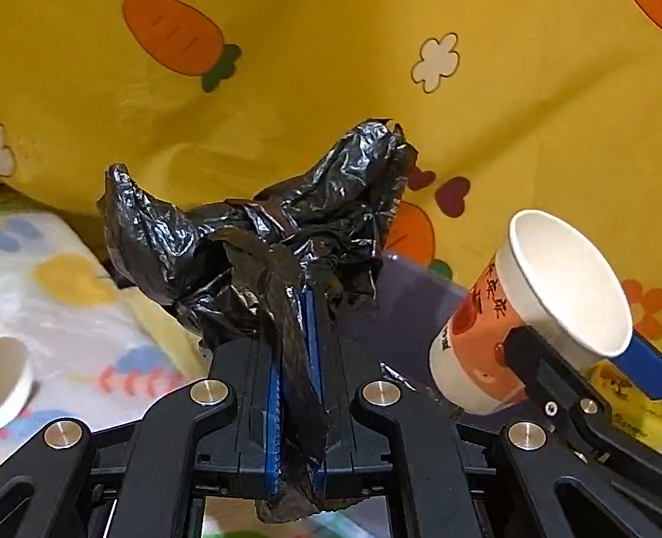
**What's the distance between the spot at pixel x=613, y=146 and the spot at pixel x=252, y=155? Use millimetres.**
448 mm

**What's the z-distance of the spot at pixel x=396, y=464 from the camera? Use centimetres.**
7.2 cm

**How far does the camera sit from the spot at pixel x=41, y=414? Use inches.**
10.2 in

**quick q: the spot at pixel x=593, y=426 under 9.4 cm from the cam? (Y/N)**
N

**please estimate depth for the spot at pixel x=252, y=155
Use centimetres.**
61.0 cm

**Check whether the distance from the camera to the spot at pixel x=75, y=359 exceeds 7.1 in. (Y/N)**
Y

